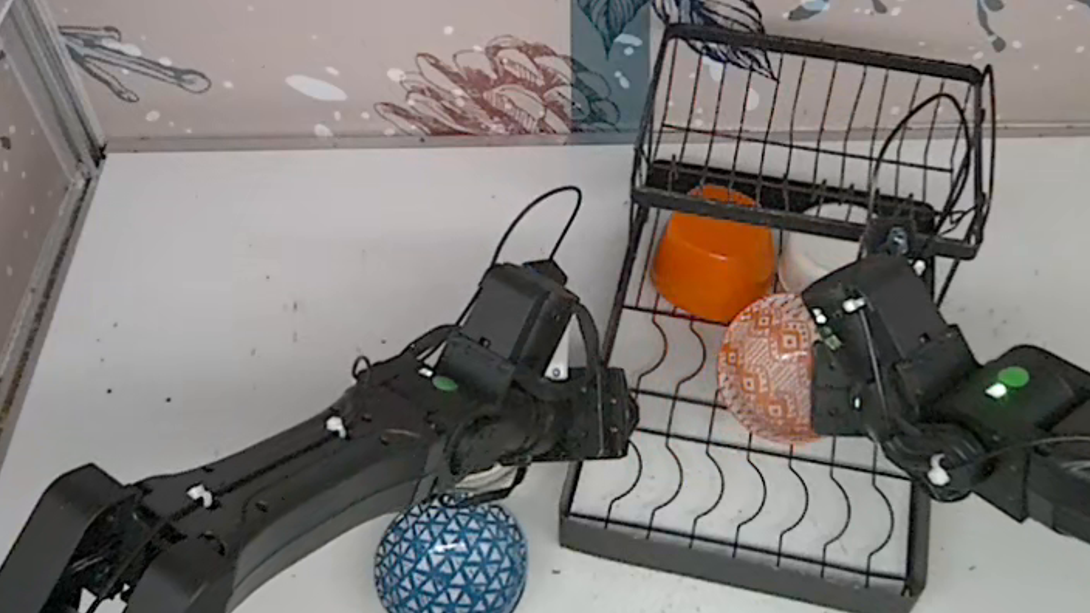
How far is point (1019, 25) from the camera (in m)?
1.177
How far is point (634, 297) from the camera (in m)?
1.073
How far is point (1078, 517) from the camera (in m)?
0.546
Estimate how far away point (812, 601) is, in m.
0.889
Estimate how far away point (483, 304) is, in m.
0.714
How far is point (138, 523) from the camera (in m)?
0.496
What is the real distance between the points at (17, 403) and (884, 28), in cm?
94.3
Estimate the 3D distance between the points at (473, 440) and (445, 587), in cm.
27.8
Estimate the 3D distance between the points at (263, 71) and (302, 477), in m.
0.748
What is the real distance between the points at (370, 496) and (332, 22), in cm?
69.6
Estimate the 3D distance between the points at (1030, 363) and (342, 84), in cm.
83.4
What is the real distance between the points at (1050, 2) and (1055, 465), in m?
0.742
